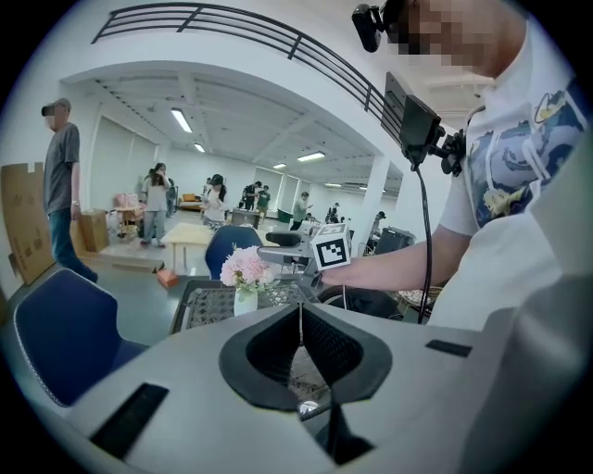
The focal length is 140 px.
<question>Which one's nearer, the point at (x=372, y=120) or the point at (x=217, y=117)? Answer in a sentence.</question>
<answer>Between the point at (x=372, y=120) and the point at (x=217, y=117), the lens is nearest to the point at (x=372, y=120).</answer>
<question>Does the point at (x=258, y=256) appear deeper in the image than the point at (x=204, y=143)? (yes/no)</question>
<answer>no</answer>
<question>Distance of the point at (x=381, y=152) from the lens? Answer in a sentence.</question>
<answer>The range from the camera to the point at (x=381, y=152) is 2.12 m.</answer>
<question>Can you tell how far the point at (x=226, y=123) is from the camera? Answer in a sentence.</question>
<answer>The range from the camera to the point at (x=226, y=123) is 2.62 m.</answer>
